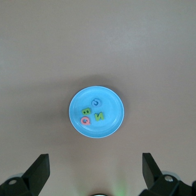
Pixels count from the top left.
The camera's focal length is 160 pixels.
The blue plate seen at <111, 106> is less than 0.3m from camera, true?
No.
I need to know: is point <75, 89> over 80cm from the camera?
No.
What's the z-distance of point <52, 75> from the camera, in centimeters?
56.6cm.
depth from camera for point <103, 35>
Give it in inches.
20.7in.
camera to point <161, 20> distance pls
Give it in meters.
0.508m.
